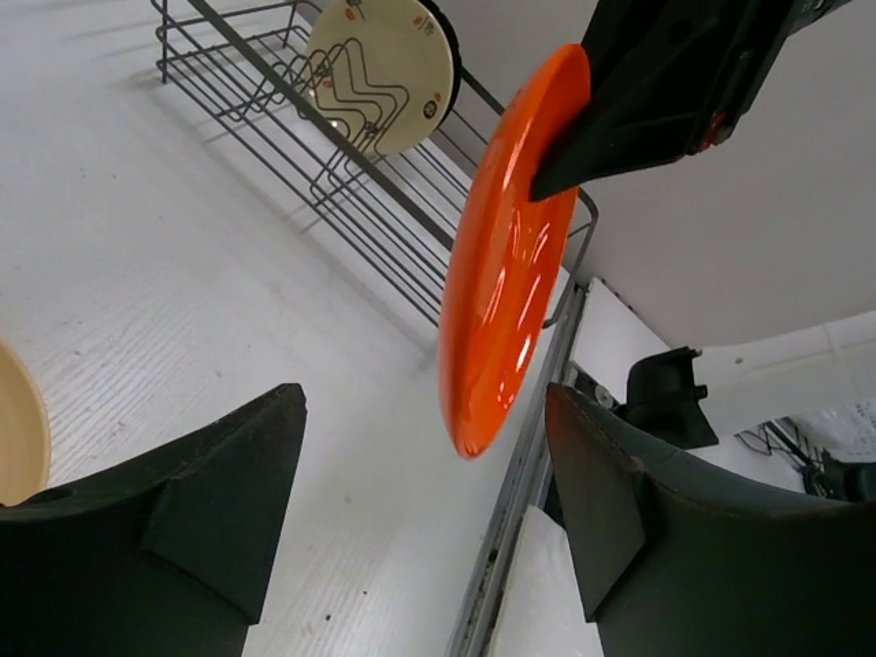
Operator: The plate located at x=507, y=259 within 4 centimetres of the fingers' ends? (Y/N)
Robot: N.
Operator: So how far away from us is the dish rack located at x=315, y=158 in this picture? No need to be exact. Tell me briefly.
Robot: The camera is 50 centimetres from the dish rack located at x=315, y=158.
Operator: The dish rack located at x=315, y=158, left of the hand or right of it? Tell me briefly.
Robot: Looks like left.
